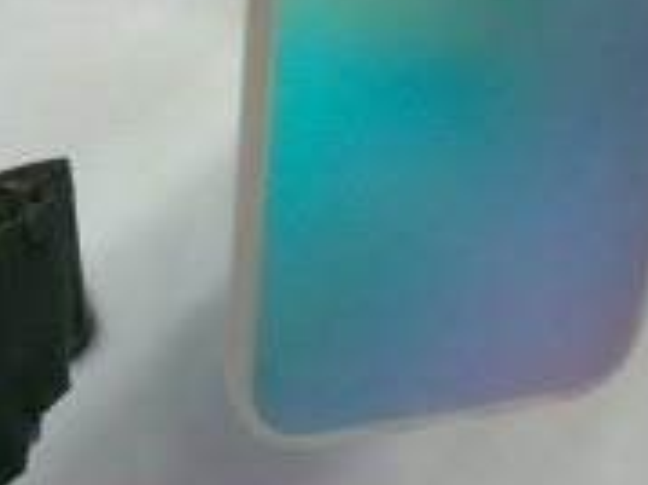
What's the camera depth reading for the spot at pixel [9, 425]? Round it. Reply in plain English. From the lens, the spot at pixel [9, 425] is about 8 cm away.
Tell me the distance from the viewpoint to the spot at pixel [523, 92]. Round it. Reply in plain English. As far as I can tell, the spot at pixel [523, 92] is 11 cm from the camera.
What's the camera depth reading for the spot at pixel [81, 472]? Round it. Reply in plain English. The spot at pixel [81, 472] appears at a camera distance of 24 cm.
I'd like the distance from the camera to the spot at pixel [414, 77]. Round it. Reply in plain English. Along the camera's viewing axis, the spot at pixel [414, 77] is 11 cm out.
